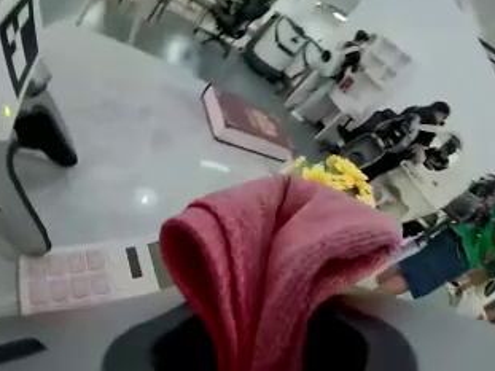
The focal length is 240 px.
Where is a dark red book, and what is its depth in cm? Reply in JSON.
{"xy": [239, 123], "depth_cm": 48.8}
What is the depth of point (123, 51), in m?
0.455
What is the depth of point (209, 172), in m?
0.400
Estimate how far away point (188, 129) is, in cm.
43.8
